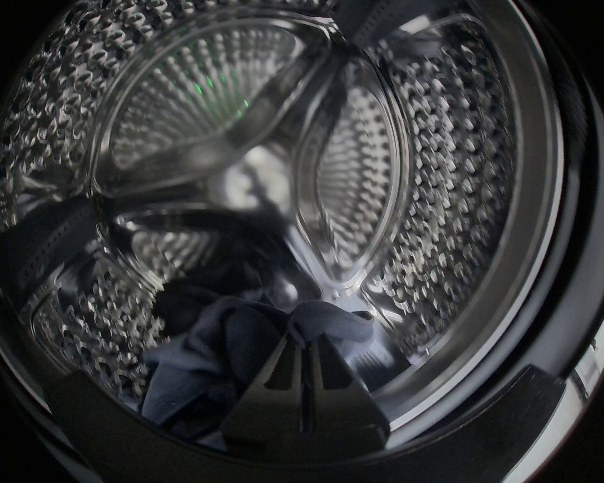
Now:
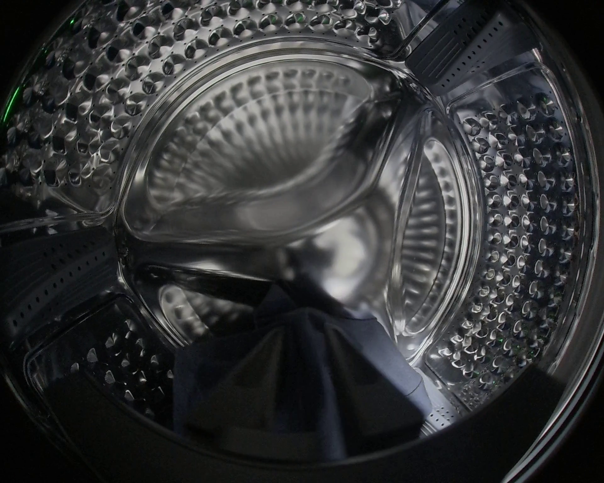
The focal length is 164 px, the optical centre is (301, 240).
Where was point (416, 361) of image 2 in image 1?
[354, 291]
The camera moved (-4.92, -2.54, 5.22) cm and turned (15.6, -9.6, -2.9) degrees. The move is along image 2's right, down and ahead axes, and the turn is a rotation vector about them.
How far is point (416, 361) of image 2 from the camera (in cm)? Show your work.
Match in image 1: (354, 291)
Lens distortion: too large to triangulate
Depth ≈ 20.1 cm
